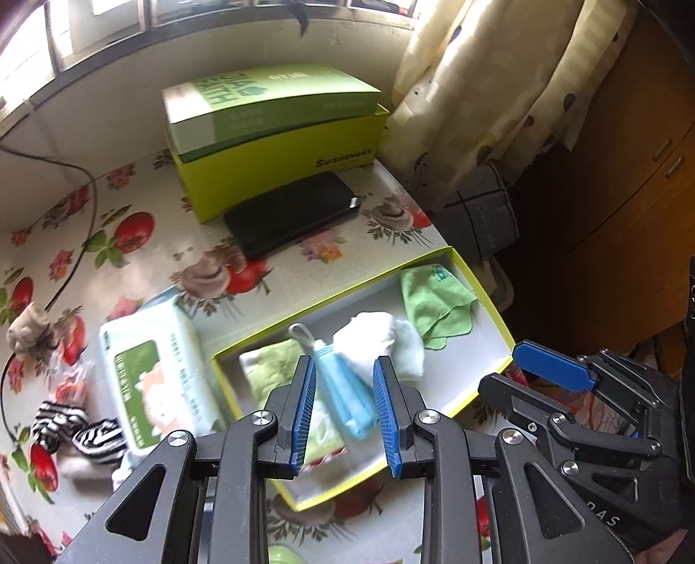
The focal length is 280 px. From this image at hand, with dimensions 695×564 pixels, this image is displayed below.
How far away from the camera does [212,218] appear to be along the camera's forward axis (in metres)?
0.310

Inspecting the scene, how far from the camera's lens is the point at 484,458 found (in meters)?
0.061

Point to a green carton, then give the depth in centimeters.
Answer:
[276, 140], 26.9 centimeters

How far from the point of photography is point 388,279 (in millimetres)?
288

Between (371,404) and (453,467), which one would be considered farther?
(371,404)

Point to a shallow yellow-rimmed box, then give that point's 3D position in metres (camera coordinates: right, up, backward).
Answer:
[494,319], at (0.170, -0.041, -0.287)

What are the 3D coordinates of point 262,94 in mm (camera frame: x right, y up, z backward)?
(-84, 193, -227)

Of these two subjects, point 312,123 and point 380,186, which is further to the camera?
point 380,186

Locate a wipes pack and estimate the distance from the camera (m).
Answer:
(158,375), 0.165 m

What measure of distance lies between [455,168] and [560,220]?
557 mm

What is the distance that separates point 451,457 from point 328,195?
330mm

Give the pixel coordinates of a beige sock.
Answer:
(27, 328)

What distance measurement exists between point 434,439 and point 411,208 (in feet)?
1.128

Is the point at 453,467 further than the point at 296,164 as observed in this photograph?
No

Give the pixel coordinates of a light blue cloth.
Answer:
(348, 397)

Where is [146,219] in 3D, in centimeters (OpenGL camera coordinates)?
(-26.5, 8.6, -29.2)

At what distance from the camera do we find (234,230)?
298 millimetres

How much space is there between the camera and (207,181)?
25.8 centimetres

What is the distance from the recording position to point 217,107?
0.201 m

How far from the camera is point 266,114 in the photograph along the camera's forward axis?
0.769ft

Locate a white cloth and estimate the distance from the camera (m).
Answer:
(380,338), 0.225 m

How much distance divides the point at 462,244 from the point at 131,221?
0.642m

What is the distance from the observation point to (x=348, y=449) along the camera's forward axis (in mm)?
223
